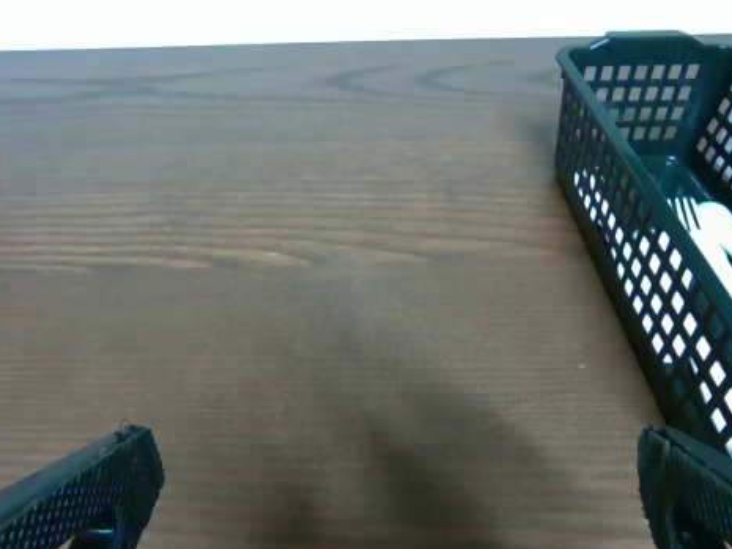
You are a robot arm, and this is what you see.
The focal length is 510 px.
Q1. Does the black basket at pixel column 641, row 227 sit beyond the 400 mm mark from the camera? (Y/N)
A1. N

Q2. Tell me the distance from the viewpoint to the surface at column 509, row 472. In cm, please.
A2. Estimated at 22.4 cm.

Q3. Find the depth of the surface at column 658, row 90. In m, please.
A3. I'd estimate 0.347 m.

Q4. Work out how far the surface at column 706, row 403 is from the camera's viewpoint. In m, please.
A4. Roughly 0.202 m from the viewpoint.

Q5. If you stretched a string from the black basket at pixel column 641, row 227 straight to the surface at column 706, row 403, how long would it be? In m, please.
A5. They're about 0.085 m apart.

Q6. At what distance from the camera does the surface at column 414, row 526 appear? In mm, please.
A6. It's roughly 211 mm from the lens.

